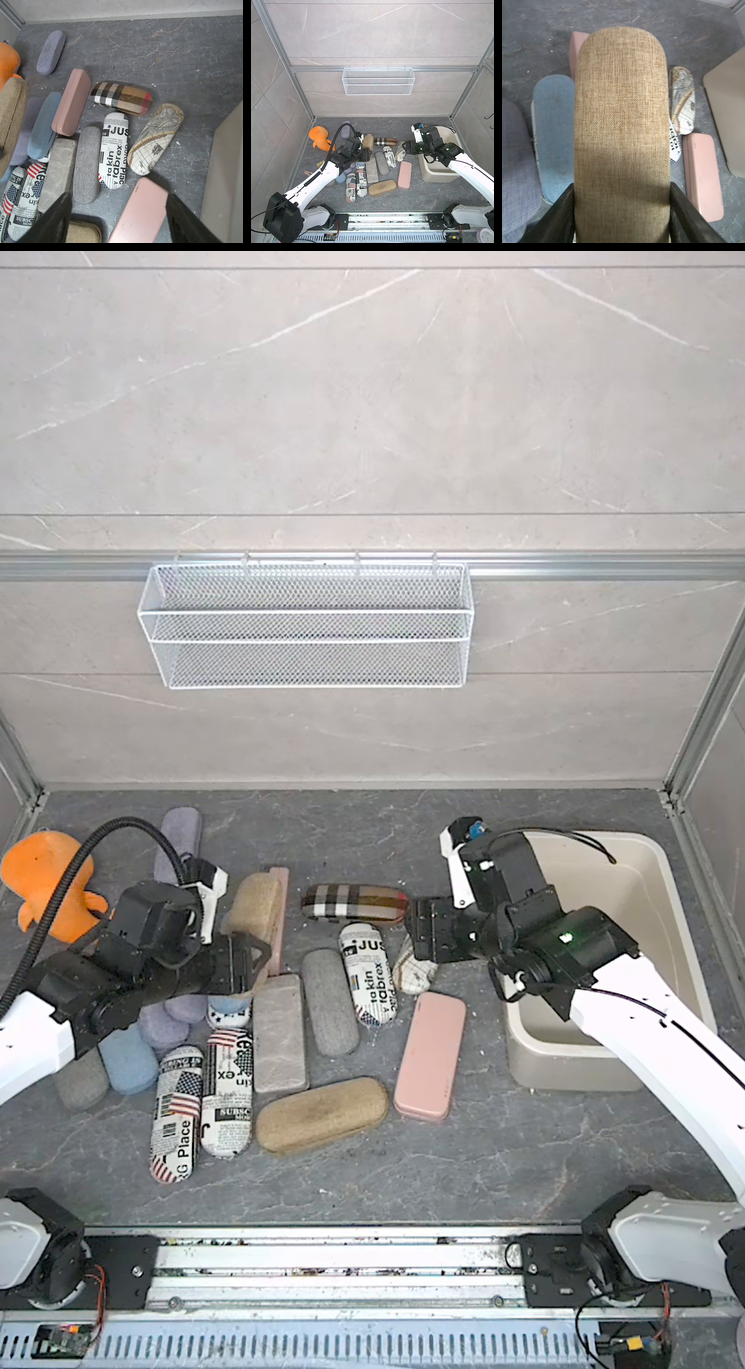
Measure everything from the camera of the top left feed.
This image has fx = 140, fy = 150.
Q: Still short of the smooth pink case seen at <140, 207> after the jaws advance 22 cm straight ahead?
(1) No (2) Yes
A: 1
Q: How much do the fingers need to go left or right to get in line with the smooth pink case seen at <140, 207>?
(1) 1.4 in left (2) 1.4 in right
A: 2
